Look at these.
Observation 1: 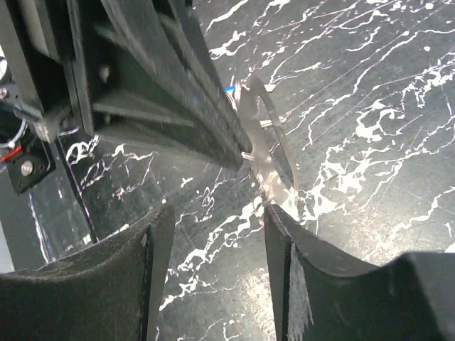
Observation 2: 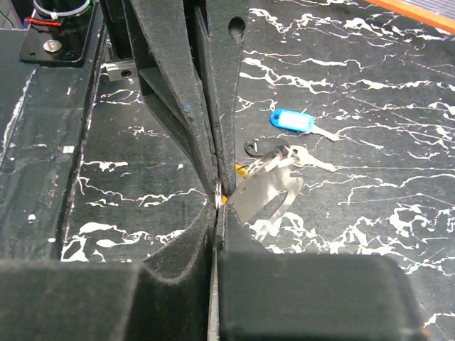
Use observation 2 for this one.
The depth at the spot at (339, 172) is 0.329 metres.
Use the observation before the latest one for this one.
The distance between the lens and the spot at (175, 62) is 0.127 metres.
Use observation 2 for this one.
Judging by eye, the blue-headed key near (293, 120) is 0.347 metres from the camera.
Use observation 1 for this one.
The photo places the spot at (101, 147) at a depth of 0.404 metres.
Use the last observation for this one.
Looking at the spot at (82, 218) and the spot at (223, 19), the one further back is the spot at (82, 218).
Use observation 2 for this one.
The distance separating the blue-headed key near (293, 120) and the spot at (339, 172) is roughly 0.076 metres.
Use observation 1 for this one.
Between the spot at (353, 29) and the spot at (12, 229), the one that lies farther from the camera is the spot at (12, 229).
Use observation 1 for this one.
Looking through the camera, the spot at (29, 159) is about 0.436 metres away.
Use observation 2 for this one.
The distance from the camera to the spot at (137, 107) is 0.344 metres.
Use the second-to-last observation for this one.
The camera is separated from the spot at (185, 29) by 0.130 metres.
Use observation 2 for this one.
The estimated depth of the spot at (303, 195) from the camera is 0.311 metres.
